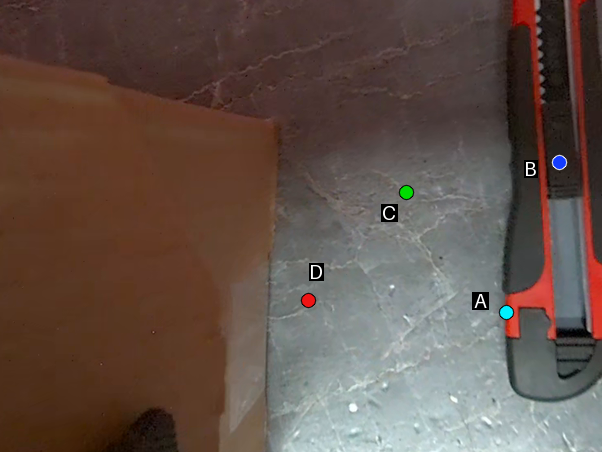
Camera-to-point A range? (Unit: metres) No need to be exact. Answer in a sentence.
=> The camera is separated from point A by 0.19 metres.
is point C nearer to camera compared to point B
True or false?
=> False
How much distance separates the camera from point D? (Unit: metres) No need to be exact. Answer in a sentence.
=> In this image, the depth of point D is roughly 0.22 metres.
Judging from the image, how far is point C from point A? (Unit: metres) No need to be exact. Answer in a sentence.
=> The actual distance between point C and point A is close to 0.05 metres.
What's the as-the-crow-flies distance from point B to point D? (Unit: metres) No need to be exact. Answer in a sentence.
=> Point D lies at a distance from point B of about 0.11 metres.
